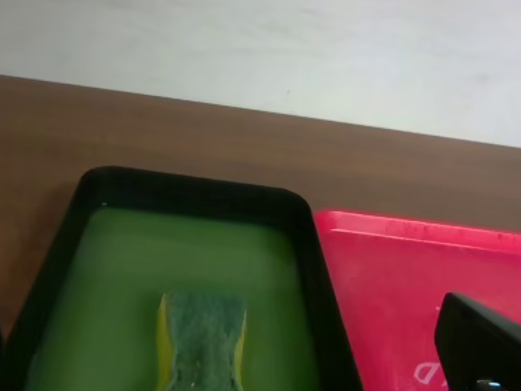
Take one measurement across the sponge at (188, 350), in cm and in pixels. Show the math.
Physical size ≈ 4.9 cm
Opposite edges: (158, 350), (241, 350)
Size in the image = 241 − 158 = 83 px
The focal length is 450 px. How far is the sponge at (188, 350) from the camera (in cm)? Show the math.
Distance = focal length × physical size ÷ size in the image = 450 × 4.9 ÷ 83 = 26.6 cm
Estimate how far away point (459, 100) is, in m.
0.633
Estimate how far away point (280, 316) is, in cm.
31.4
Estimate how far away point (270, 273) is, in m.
0.349
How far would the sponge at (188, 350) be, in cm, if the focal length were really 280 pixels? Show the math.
Distance = focal length × physical size ÷ size in the image = 280 × 4.9 ÷ 83 = 16.5 cm
